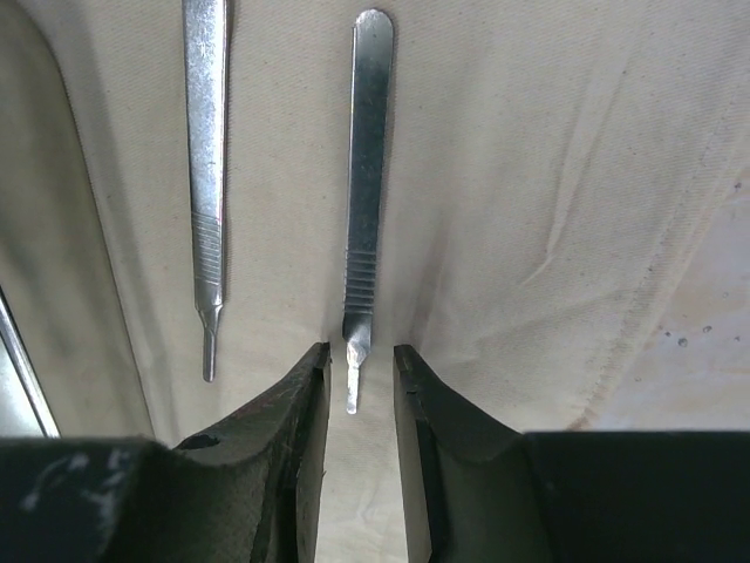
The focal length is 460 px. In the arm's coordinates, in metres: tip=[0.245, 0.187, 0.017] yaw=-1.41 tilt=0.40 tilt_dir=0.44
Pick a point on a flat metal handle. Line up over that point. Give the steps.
Flat metal handle: at (366, 176)
Where the gripper would land: (363, 347)
Gap right in the picture ≈ 0.001 m
Gap up in the picture ≈ 0.057 m
Picture right, in the arm's axes = (cos(yaw), sin(yaw)) = (cos(-1.41), sin(-1.41)) = (0.160, -0.987)
Picture up, in the arm's axes = (-sin(yaw), cos(yaw)) = (0.987, 0.160)
Move = gap right × picture right + gap up × picture up = 0.001 × (0.160, -0.987) + 0.057 × (0.987, 0.160) = (0.056, 0.008) m
Target = tip + move = (0.245, 0.187) + (0.056, 0.008) = (0.301, 0.195) m
Length of the move = √(0.056² + 0.008²) = 0.057 m
Lined up to begin with (within 0.02 m)? 0.057 ≥ 0.02, so no
